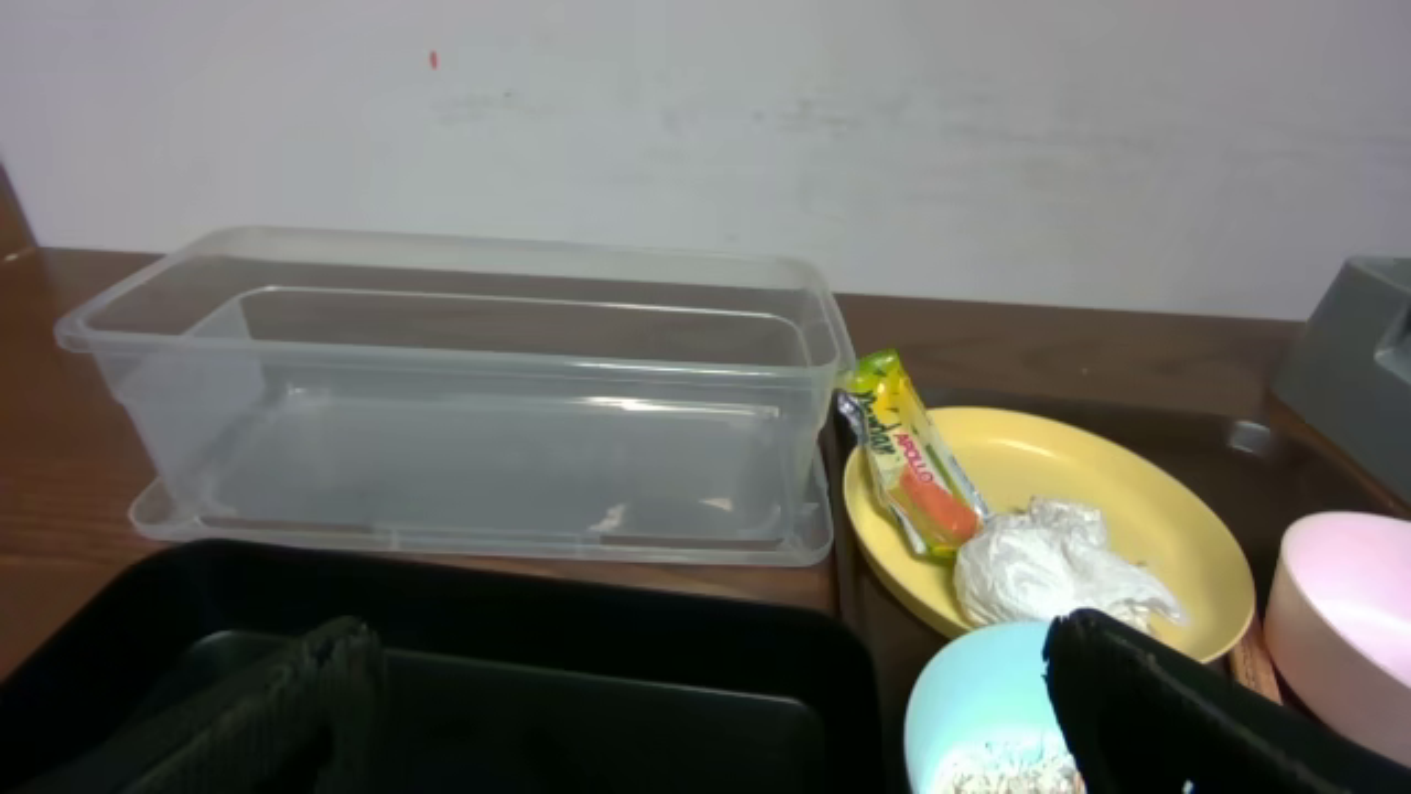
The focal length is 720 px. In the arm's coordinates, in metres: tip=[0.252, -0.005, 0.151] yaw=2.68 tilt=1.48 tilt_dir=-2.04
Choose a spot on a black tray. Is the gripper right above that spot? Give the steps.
Black tray: pixel (576, 687)
Where the gripper would land: below the image
Offset right in the image ≈ -0.037 m
Offset up in the image ≈ 0.111 m
Image right, in the arm's axes = (cos(yaw), sin(yaw)) = (cos(2.68), sin(2.68)) = (-0.895, 0.445)
Image up, in the arm's axes = (-sin(yaw), cos(yaw)) = (-0.445, -0.895)
Move = offset right × image right + offset up × image up = -0.037 × (-0.895, 0.445) + 0.111 × (-0.445, -0.895) = (-0.016, -0.116) m
Target = tip + move = (0.252, -0.005) + (-0.016, -0.116) = (0.236, -0.121) m
Length of the move = √((-0.016)² + (-0.116)²) = 0.117 m
Lined up (within 0.02 m)? 0.117 ≥ 0.02, so no
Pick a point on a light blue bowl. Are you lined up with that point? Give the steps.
Light blue bowl: pixel (977, 702)
Where the gripper would land: below the image
Offset right in the image ≈ 0.112 m
Offset up in the image ≈ 0.104 m
Image right, in the arm's axes = (cos(yaw), sin(yaw)) = (cos(2.68), sin(2.68)) = (-0.895, 0.445)
Image up, in the arm's axes = (-sin(yaw), cos(yaw)) = (-0.445, -0.895)
Move = offset right × image right + offset up × image up = 0.112 × (-0.895, 0.445) + 0.104 × (-0.445, -0.895) = (-0.147, -0.043) m
Target = tip + move = (0.252, -0.005) + (-0.147, -0.043) = (0.105, -0.048) m
Length of the move = √((-0.147)² + (-0.043)²) = 0.153 m
Lined up (within 0.02 m)? 0.153 ≥ 0.02, so no
